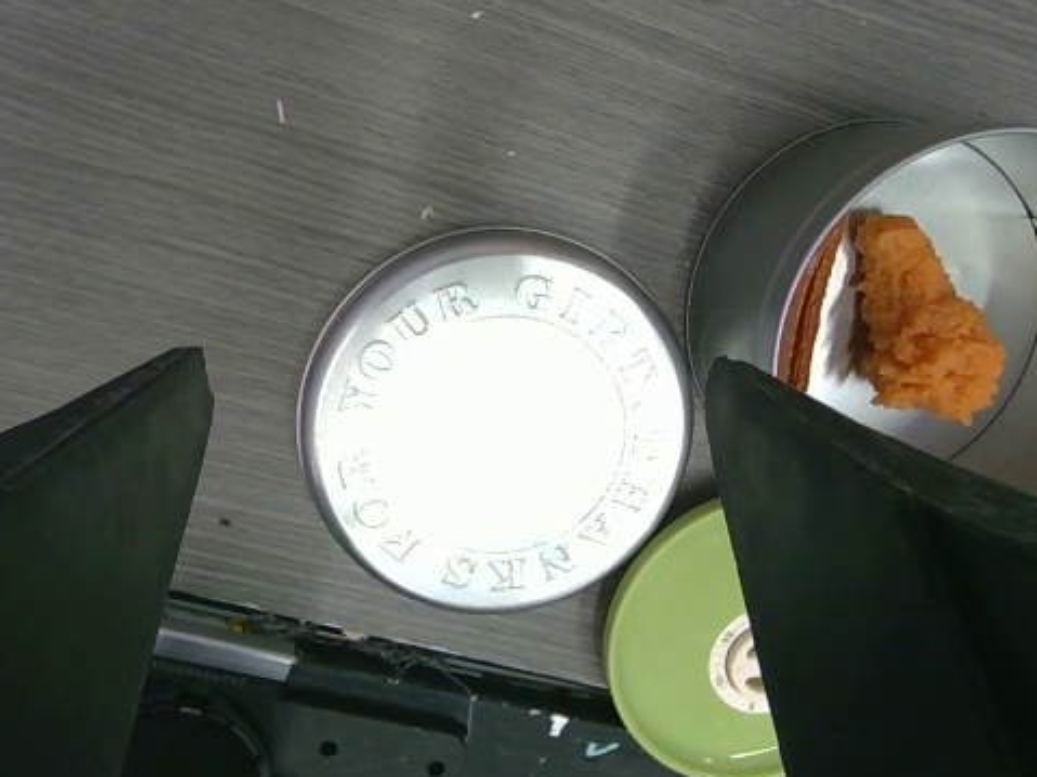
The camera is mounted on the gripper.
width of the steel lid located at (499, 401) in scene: 5.0 inches
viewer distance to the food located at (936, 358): 10.5 inches
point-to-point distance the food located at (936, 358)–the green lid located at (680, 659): 5.4 inches
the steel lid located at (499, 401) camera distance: 10.9 inches
